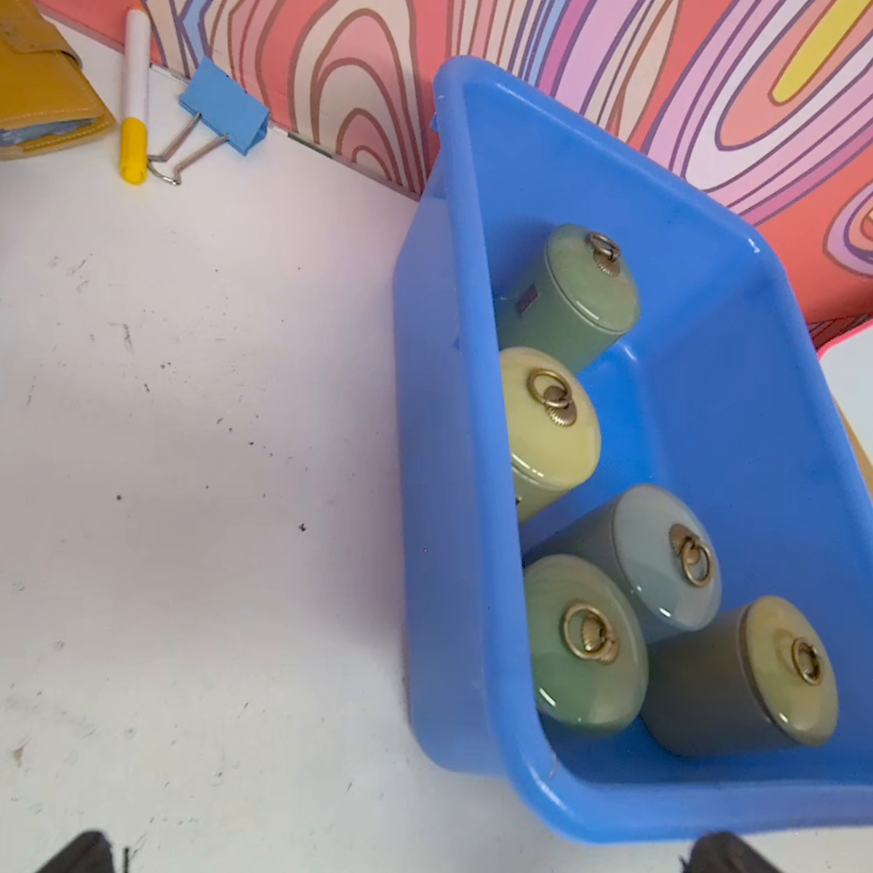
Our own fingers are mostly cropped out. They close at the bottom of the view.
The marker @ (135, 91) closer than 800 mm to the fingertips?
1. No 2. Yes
2

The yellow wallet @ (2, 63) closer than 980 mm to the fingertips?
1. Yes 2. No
1

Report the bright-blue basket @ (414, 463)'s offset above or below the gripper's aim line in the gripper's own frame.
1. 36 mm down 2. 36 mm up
1

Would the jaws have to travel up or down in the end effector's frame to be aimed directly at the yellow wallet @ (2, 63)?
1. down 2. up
2

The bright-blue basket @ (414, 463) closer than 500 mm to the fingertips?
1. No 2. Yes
2

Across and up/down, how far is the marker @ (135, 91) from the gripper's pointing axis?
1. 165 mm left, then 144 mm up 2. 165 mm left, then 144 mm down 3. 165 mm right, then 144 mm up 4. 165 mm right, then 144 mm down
1

